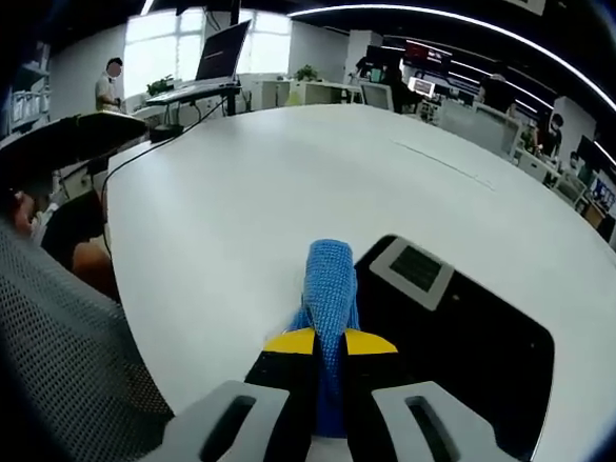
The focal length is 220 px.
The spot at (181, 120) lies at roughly 260.4 centimeters from the camera.
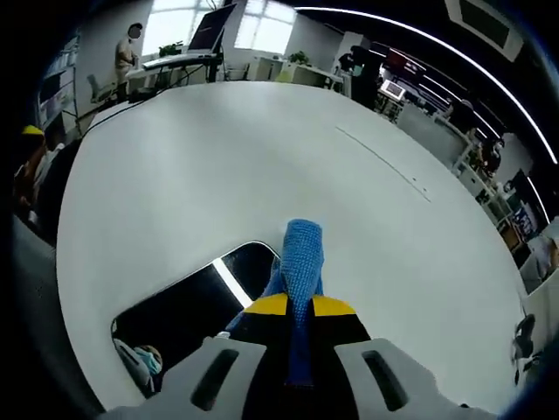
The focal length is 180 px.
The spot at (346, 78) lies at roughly 151.8 centimeters from the camera.
